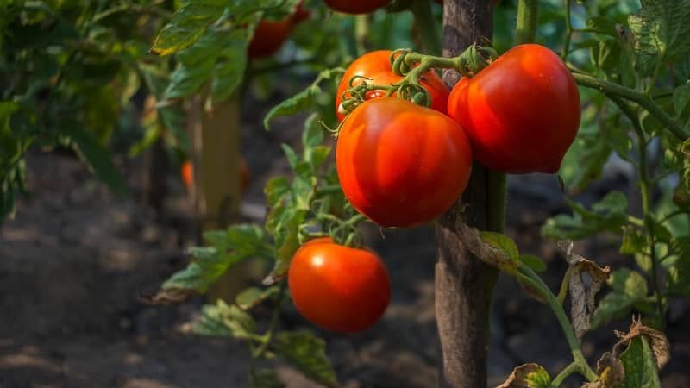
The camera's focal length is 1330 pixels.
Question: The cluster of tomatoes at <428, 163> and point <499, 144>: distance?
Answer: Around 4.7 cm, point to point.

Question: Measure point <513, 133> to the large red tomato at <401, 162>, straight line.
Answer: It comes to 6.8 cm.

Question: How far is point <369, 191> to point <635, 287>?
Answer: Looks like 32.5 cm.

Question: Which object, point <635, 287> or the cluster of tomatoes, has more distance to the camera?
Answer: Point <635, 287>, I'd say.

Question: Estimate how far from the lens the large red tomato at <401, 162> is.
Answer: Roughly 76.5 cm from the viewpoint.

